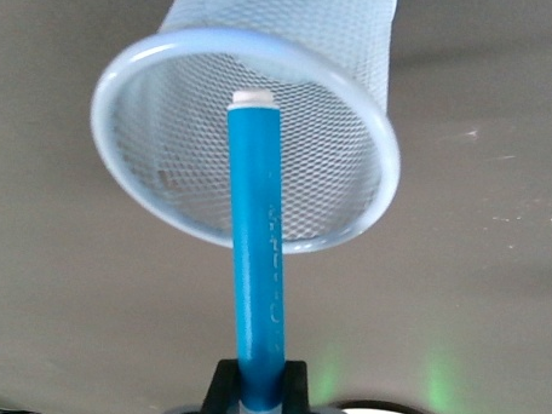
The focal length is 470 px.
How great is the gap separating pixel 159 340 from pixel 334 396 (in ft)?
0.771

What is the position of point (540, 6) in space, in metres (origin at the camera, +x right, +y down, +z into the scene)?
(0.105, -0.079, 0.186)

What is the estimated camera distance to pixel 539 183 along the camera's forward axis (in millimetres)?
257

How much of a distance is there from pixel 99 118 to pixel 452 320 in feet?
1.138

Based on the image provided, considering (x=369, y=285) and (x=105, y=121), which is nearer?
(x=105, y=121)

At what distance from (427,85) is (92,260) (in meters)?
0.319

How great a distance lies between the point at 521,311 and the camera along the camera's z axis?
1.176 feet

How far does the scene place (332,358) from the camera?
1.623 feet

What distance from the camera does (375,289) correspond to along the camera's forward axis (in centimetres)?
37.2

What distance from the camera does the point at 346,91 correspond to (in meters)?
0.107

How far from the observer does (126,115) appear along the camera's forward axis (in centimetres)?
13.9

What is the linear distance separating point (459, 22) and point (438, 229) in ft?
0.466

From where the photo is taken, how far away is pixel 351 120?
167mm

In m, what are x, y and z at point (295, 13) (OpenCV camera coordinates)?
(0.005, -0.047, 0.117)

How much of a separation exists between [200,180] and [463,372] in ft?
1.334

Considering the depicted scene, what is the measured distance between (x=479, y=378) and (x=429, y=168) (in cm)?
31.3

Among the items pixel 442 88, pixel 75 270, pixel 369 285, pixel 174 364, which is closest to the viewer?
pixel 442 88

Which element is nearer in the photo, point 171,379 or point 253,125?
point 253,125

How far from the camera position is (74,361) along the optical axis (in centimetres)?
65.6

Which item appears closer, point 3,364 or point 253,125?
point 253,125

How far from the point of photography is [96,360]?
0.633m

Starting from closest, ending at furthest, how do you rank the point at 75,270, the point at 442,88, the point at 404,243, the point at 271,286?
the point at 271,286 < the point at 442,88 < the point at 404,243 < the point at 75,270

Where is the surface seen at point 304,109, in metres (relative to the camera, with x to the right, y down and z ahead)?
(0.011, -0.038, 0.185)
